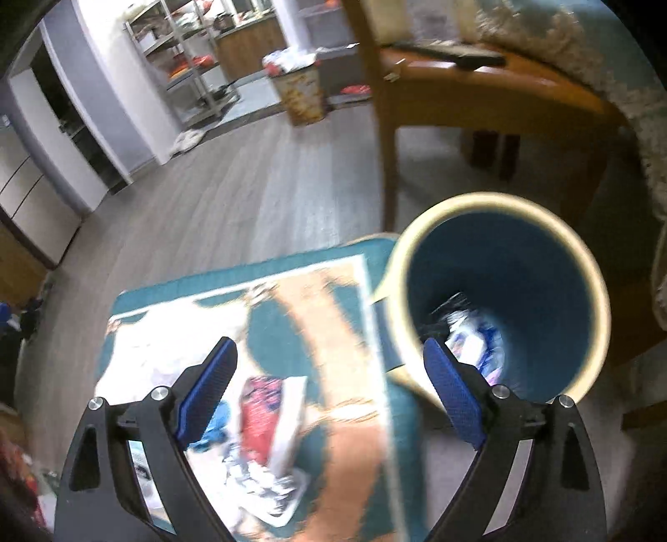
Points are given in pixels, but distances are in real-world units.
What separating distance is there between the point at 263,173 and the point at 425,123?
30.32 inches

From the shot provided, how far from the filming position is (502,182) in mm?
609

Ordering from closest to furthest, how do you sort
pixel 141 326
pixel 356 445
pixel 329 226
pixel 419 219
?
pixel 356 445 → pixel 419 219 → pixel 141 326 → pixel 329 226

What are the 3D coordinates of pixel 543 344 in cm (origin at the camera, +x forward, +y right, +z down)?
(25.8, 30.3, 10.1)

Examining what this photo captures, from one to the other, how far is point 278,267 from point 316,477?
9.58 inches

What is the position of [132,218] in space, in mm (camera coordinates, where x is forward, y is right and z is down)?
(1104, -1115, -309)

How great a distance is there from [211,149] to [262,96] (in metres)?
0.859

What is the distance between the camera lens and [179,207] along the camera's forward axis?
961 millimetres

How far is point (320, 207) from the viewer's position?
2.345ft

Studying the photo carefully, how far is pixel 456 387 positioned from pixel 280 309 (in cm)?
23.3

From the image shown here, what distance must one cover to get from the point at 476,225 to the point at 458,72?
0.188m

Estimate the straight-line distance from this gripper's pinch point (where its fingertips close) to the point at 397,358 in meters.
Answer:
0.096

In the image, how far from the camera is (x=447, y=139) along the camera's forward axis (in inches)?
30.65

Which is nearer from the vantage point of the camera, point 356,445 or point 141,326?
point 356,445

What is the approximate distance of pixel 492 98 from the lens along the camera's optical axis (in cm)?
19.1

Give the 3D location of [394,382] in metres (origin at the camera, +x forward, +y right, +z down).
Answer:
(0.211, 0.057, 0.098)

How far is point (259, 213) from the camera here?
77.2 centimetres

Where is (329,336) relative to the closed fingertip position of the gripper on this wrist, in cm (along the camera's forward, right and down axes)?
(12.4, -0.2, 2.8)

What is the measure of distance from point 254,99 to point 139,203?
4.053ft

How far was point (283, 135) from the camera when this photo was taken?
107.1 centimetres

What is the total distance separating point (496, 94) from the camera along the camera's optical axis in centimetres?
18.3

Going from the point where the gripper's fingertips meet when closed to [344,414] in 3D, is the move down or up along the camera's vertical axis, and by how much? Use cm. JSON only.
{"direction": "down", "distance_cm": 9.2}

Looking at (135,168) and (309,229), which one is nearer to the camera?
(309,229)

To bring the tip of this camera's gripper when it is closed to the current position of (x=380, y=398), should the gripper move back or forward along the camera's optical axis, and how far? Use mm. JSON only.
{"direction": "forward", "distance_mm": 78}

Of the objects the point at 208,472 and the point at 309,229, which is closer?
the point at 208,472

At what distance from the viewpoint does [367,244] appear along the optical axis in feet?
0.999

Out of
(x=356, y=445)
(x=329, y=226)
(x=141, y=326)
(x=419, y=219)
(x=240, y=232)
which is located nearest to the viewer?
(x=356, y=445)
